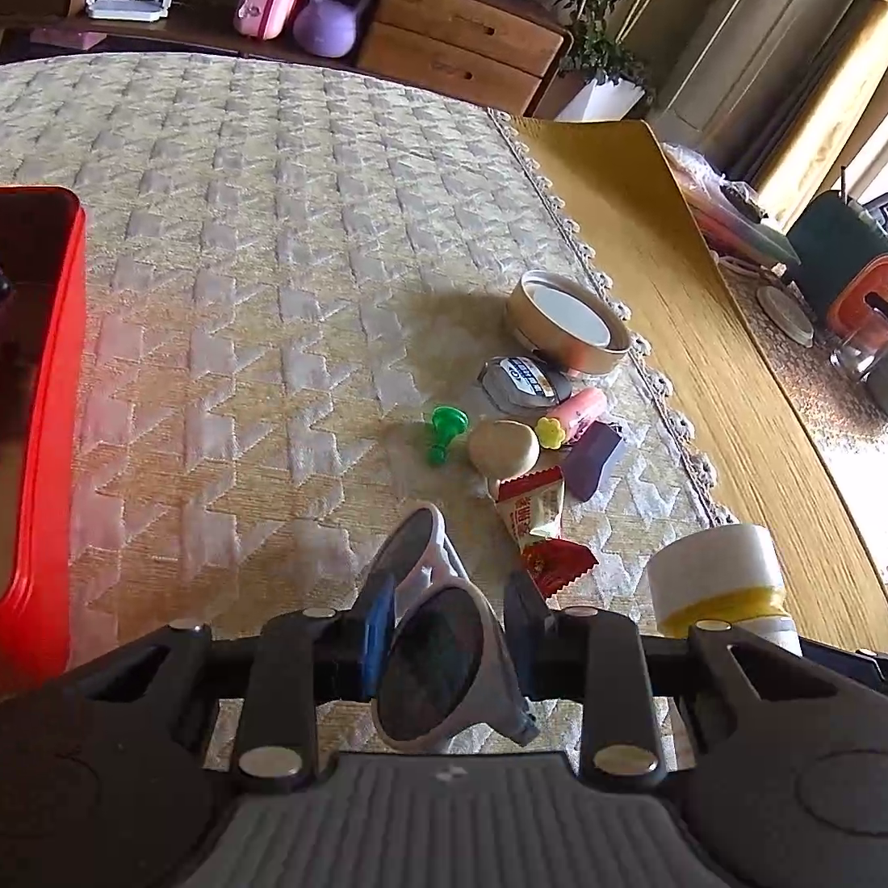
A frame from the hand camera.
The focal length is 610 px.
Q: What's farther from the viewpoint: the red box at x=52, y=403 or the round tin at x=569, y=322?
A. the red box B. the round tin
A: B.
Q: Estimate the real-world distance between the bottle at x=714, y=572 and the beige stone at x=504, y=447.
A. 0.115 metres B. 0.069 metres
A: A.
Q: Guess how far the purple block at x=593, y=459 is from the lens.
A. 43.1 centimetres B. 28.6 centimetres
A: B.
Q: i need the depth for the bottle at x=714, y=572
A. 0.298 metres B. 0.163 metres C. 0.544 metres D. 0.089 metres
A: B.
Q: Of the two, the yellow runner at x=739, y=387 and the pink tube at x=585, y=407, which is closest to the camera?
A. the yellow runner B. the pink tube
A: B.
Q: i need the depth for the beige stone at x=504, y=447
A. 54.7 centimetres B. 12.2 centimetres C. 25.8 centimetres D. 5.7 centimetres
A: C.
